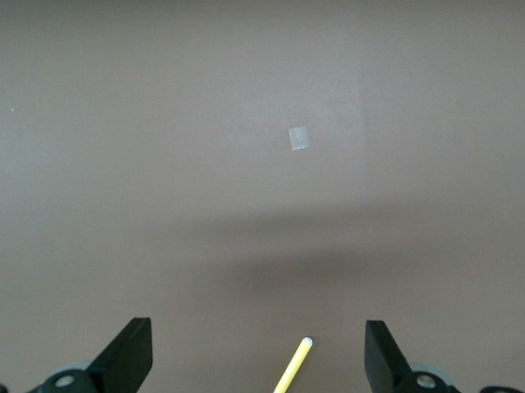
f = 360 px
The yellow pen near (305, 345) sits 15.8 in from the gripper's fingertips.
